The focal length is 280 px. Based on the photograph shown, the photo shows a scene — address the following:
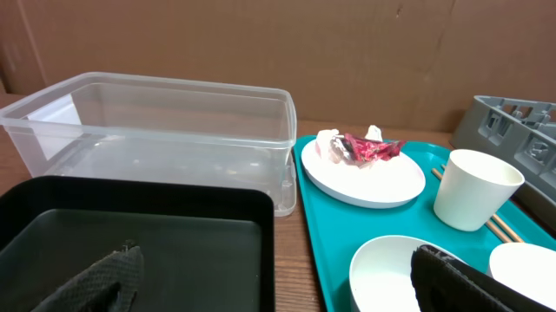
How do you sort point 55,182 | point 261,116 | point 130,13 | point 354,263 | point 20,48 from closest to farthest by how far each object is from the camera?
point 354,263 → point 55,182 → point 261,116 → point 130,13 → point 20,48

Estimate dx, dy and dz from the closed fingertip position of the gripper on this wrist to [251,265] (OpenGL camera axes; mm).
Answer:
(-27, -76, -188)

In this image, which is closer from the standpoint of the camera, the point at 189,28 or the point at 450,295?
the point at 450,295

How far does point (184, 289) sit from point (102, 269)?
0.204 metres

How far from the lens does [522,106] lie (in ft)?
1.837

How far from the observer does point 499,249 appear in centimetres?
27.1

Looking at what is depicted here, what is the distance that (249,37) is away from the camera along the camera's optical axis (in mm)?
544

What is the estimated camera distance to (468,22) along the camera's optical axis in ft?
1.745

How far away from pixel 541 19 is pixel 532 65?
8.8 cm

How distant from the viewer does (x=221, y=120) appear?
47.3cm

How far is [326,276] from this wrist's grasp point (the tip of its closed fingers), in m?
0.210

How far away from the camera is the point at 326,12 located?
521 mm

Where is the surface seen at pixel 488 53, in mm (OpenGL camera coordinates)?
(421, 210, -562)

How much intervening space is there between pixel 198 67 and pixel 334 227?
425mm

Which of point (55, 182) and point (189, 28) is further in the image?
point (189, 28)

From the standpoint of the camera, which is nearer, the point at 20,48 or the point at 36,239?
the point at 36,239

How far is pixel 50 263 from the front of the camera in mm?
260

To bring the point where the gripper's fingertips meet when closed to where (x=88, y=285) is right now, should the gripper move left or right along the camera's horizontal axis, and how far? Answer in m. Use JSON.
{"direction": "left", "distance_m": 0.046}

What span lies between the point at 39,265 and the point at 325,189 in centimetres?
31.6

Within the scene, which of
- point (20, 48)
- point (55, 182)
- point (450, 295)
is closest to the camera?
point (450, 295)

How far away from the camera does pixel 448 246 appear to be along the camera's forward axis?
1.101 feet

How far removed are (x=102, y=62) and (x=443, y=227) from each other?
0.674 meters

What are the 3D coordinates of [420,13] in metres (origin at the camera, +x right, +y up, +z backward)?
(0.264, 0.269, -0.522)

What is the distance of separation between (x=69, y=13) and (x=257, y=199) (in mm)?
532

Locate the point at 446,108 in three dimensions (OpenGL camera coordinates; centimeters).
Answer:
(37.2, 10.8, -62.3)

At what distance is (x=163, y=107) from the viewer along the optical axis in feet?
1.500

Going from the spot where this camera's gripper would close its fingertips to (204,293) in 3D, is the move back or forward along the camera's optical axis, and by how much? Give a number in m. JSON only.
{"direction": "forward", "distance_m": 0.157}
